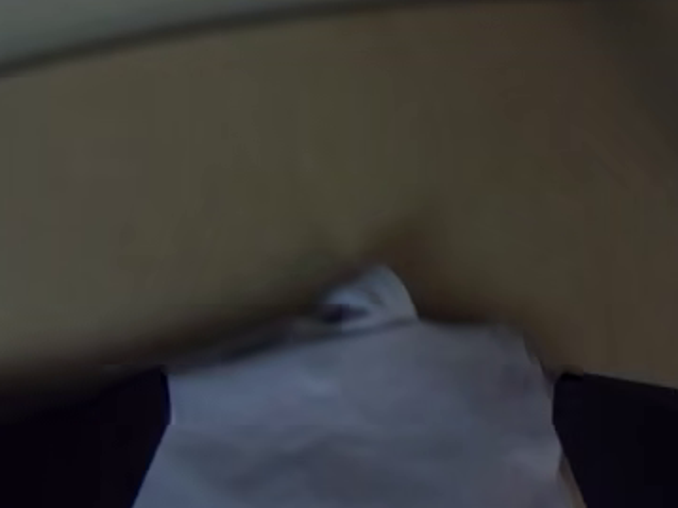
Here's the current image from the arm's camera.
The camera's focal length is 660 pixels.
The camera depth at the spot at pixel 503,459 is 0.33 meters.
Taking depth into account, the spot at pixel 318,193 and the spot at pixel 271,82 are 0.08 meters apart.
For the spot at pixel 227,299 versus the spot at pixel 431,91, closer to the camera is the spot at pixel 227,299.
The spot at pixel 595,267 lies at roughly 0.39 meters from the camera.
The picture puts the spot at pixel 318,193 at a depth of 0.37 meters.
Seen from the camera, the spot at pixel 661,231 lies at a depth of 0.41 meters.
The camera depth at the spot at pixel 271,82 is 0.40 meters.
